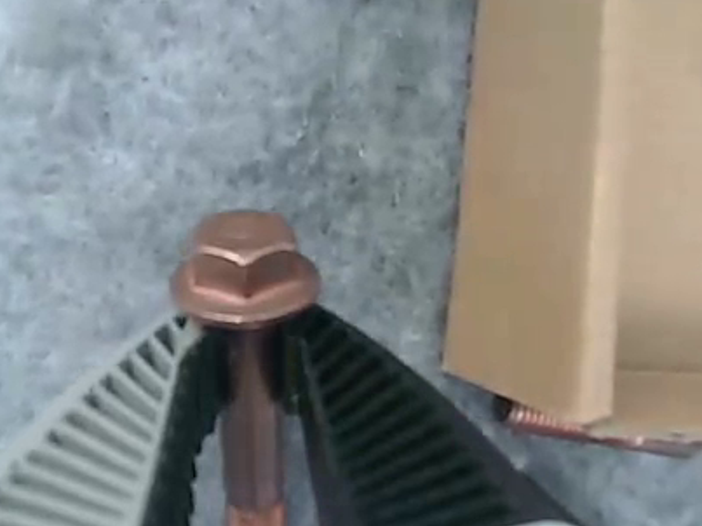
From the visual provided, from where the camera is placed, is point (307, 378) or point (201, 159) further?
point (201, 159)

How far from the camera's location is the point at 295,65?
0.147 m

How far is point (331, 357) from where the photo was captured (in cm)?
11.1

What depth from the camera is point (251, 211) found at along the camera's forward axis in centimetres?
11.9

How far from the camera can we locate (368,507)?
8.8 centimetres

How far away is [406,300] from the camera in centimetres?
15.5

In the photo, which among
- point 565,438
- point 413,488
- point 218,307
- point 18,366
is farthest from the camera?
point 565,438

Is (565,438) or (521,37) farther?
(565,438)

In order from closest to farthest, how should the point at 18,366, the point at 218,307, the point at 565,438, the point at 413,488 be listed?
the point at 413,488, the point at 218,307, the point at 18,366, the point at 565,438

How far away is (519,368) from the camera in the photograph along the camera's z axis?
13.0cm

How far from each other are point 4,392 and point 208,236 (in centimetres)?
4.8

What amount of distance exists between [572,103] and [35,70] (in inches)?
3.53

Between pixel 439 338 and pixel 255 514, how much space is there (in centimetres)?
5.1

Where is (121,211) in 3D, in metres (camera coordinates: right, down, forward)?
(-0.041, -0.009, 0.137)

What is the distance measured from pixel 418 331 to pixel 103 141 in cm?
6.9

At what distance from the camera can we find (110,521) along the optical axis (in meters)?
0.084

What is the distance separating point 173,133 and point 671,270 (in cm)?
11.2

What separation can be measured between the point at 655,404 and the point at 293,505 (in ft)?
0.217

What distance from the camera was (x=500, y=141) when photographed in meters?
0.142

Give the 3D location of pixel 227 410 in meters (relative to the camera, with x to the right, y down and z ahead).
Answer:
(-0.019, 0.023, 0.123)

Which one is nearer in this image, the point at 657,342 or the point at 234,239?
the point at 234,239

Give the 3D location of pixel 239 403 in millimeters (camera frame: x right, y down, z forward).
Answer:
(-17, 22, 121)

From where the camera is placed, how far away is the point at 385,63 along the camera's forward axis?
6.01 inches
